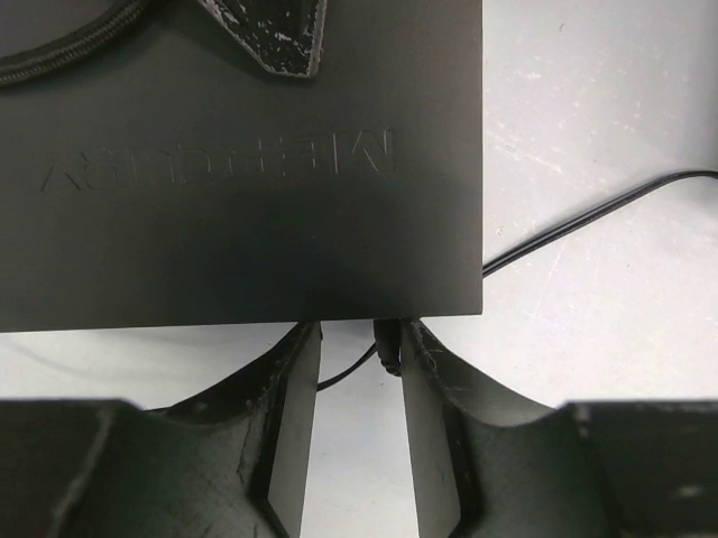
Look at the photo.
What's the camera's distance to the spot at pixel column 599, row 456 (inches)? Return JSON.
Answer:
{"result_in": 1.3}
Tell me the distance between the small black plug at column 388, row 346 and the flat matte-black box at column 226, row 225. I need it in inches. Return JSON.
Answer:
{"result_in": 2.6}
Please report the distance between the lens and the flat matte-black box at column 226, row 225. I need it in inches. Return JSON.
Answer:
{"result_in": 5.1}
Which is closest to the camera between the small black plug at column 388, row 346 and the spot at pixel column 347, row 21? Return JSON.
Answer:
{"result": "spot at pixel column 347, row 21"}
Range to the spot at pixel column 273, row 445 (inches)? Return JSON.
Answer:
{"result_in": 3.0}
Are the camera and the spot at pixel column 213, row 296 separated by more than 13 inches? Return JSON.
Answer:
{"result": false}
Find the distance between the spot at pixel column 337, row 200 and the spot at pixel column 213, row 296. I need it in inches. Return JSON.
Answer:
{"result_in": 2.0}
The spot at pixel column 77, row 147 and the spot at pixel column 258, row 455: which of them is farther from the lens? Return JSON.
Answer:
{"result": "spot at pixel column 77, row 147"}
